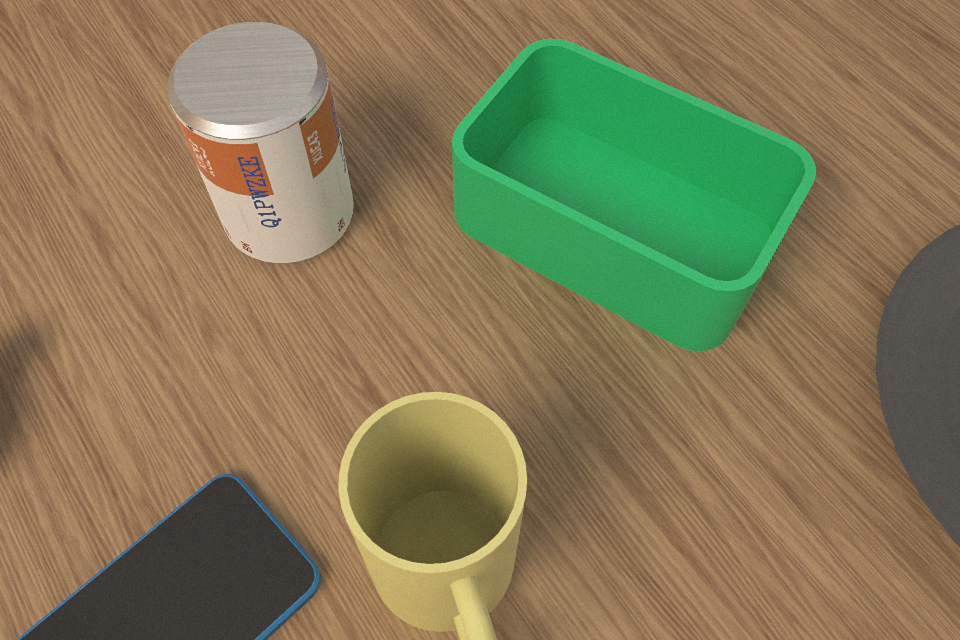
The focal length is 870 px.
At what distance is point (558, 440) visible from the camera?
430 millimetres

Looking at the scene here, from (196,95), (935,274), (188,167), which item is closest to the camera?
(196,95)

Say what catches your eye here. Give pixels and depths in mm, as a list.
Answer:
- can [265, 139]: 390 mm

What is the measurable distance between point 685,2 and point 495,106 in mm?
202

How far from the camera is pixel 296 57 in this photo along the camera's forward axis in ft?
1.333

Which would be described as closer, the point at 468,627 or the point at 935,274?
the point at 468,627

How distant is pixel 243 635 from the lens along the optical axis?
37.6 cm

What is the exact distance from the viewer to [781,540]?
1.334 feet

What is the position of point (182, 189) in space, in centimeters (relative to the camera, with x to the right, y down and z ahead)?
(-17.3, -7.6, 50.5)

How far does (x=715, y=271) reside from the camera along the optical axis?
47.6 cm

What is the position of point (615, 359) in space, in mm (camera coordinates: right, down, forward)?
(71, 21, 453)

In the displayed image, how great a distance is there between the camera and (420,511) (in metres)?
0.408

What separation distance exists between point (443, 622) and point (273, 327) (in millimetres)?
182

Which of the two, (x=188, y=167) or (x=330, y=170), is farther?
(x=188, y=167)

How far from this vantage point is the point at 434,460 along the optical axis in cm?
37.7

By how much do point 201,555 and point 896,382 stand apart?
0.342 meters

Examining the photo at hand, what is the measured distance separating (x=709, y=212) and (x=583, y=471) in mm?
174

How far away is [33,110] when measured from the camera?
1.754 feet
